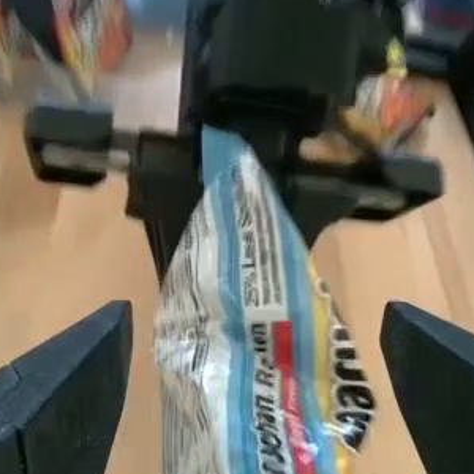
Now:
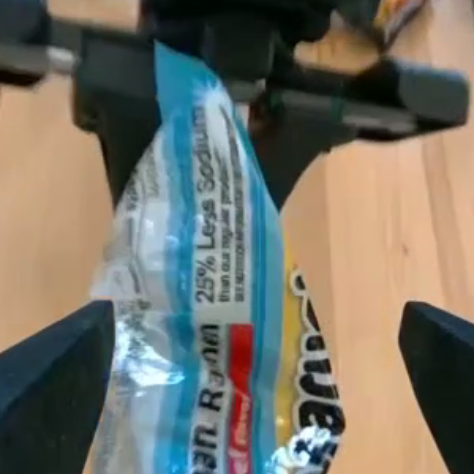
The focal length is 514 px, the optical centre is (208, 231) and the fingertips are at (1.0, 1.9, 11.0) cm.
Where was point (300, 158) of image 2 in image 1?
[315, 224]
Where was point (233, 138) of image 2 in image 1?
[263, 187]
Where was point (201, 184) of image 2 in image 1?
[241, 220]
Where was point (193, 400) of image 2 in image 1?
[251, 380]
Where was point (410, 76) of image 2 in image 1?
[391, 161]
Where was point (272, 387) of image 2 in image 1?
[312, 372]
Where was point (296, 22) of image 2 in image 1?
[300, 122]
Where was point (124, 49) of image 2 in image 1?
[168, 149]
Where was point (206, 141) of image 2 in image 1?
[242, 189]
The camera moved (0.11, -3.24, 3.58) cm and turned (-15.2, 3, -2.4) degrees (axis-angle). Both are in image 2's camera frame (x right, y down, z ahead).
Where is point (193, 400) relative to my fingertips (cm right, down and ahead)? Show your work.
In image 1: (251, 380)
Lens distortion: small
With the camera's turn undone = (251, 380) rotated by (15.2, -3, 2.4) degrees = (219, 240)
Parallax in y = 240 − 400 = -160 px
Pixels from centre = 240 − 231 = 9 px
Depth = (focal length × move down − pixels from centre × move ahead) / parallax = (514 × (-3.24) − 9 × 3.58) / (-160) = (-1665.36 − 32.22) / (-160) = -1697.58 / (-160) = 10.6 cm
Right of the camera = (x − centre x) × depth / focal length = (193 − 208) × 10.6 / 514 = -0.3 cm
Down from the camera = (y − centre y) × depth / focal length = (400 − 231) × 10.6 / 514 = 3.5 cm
From the fingertips = (right, down, depth) − fingertips = (-0.3, 3.5, 10.6) − (1.0, 1.9, 11.0) = (-1.3, 1.6, -0.4) cm
Is that point where the fingertips would close? maybe
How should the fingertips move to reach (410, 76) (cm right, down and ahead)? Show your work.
In image 1: (391, 161)
Lens distortion: small
With the camera's turn undone = (391, 161) rotated by (15.2, -3, 2.4) degrees = (379, 24)
Parallax in y = 24 − 76 = -52 px
Pixels from centre = 24 − 231 = -207 px
Depth = (focal length × move down − pixels from centre × move ahead) / parallax = (514 × (-3.24) − (-207) × 3.58) / (-52) = (-1665.36 − (-741.06)) / (-52) = -924.3 / (-52) = 17.8 cm
Right of the camera = (x − centre x) × depth / focal length = (410 − 208) × 17.8 / 514 = 7.0 cm
Down from the camera = (y − centre y) × depth / focal length = (76 − 231) × 17.8 / 514 = -5.4 cm
From the fingertips = (right, down, depth) − fingertips = (7.0, -5.4, 17.8) − (1.0, 1.9, 11.0) = (6.0, -7.3, 6.8) cm
Is that point where the fingertips would close? no
